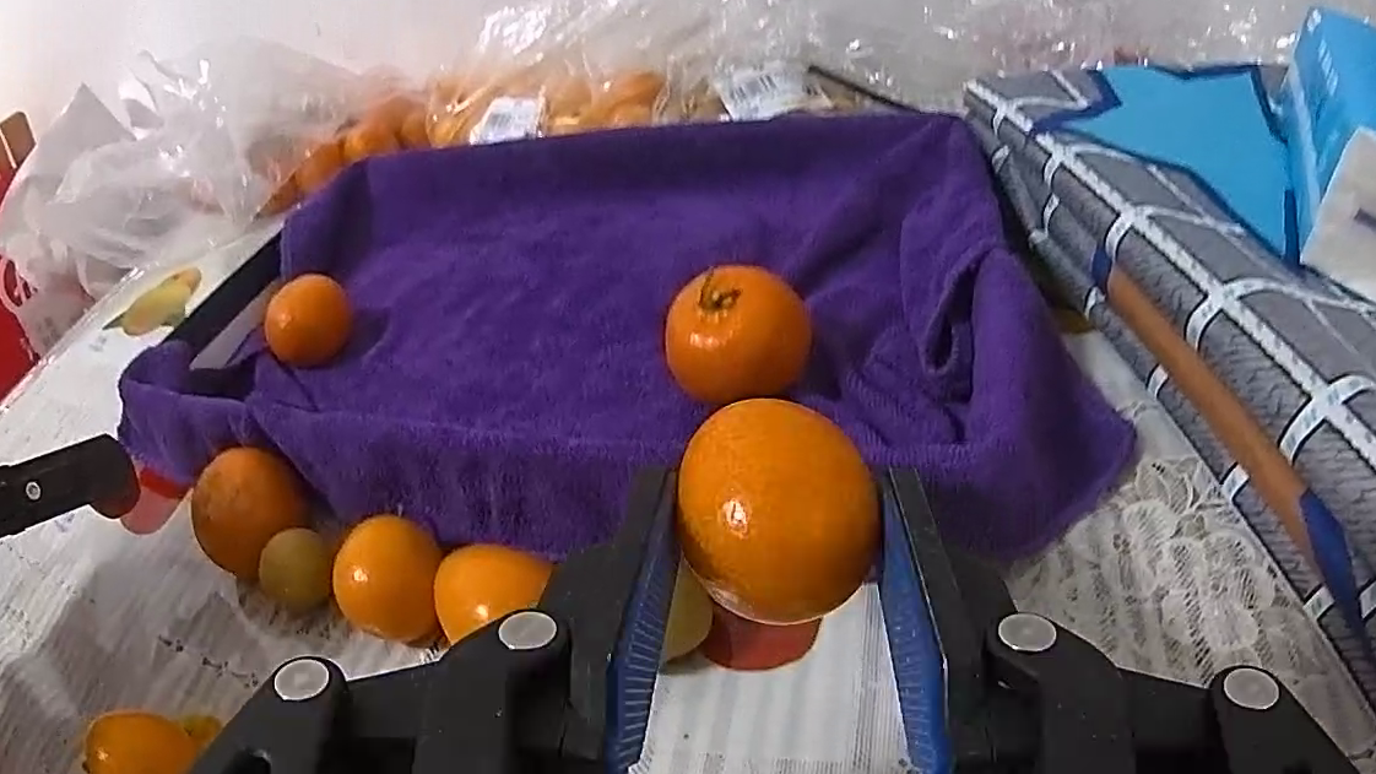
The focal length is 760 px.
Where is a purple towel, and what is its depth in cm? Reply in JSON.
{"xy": [500, 389], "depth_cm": 24.9}
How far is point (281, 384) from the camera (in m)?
0.255
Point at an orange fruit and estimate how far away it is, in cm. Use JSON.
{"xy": [773, 493], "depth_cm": 10.2}
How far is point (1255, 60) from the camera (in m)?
0.353
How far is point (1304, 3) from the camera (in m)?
0.370
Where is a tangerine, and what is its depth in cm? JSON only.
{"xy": [384, 566], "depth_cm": 16.1}
